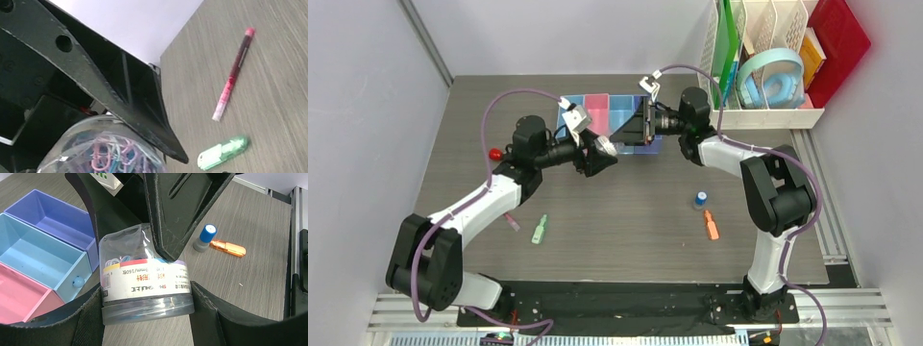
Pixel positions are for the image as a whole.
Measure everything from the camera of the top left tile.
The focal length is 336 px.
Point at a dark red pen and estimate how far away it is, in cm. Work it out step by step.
Pixel: (233, 73)
Edge pixels: (216, 120), (252, 27)
Span in pixels = sqrt((252 - 216)**2 + (120 - 27)**2) = 100 px
Actual span ~ 14.2 cm
Depth = focal length * actual span / span in pixels = 336 * 14.2 / 100 = 47.7 cm
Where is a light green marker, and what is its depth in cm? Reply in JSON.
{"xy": [222, 152], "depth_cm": 43.0}
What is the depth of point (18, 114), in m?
0.210
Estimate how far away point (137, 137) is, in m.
0.151
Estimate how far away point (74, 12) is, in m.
0.710
